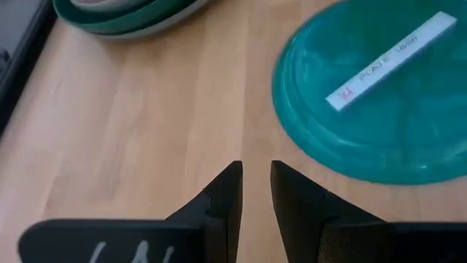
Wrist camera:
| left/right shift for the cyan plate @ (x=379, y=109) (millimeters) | right by 90 |
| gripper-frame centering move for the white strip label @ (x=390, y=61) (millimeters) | right by 104, up by 47 |
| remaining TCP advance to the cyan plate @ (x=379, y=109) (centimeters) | 6.3 |
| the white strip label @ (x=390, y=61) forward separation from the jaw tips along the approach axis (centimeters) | 8.5 |
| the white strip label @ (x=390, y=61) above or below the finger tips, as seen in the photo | above |
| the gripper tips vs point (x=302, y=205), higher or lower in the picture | higher |
